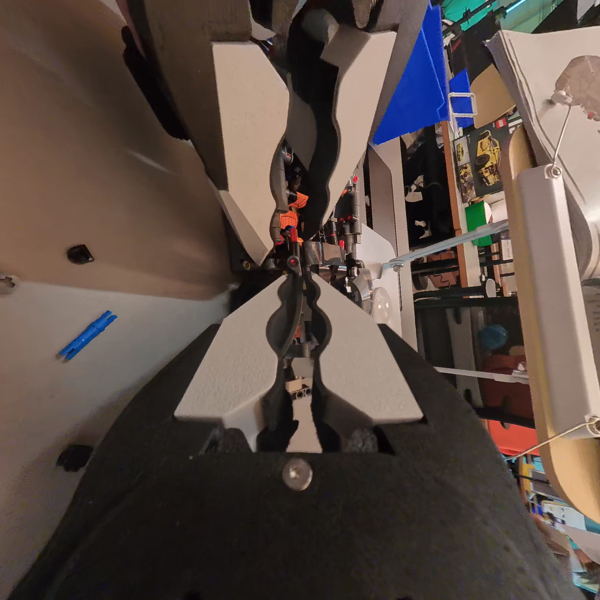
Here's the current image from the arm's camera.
- Which one is closer up, the spot at pixel 353,55 or the spot at pixel 439,361?
A) the spot at pixel 439,361
B) the spot at pixel 353,55
- B
- Verify: the spot at pixel 188,403 has smaller depth from the camera than the spot at pixel 85,45.
A) No
B) Yes
- B
- How far is the spot at pixel 342,376 from me, looking through this camera?
A) 4.4 cm
B) 7.4 cm
C) 12.5 cm
- B
- How far into the scene is the spot at pixel 384,199, counting from the camera?
A) 20.5 cm
B) 14.5 cm
C) 41.2 cm
D) 29.1 cm
- C
- What's the camera depth reading for the spot at pixel 210,53?
A) 9.7 cm
B) 6.4 cm
- B
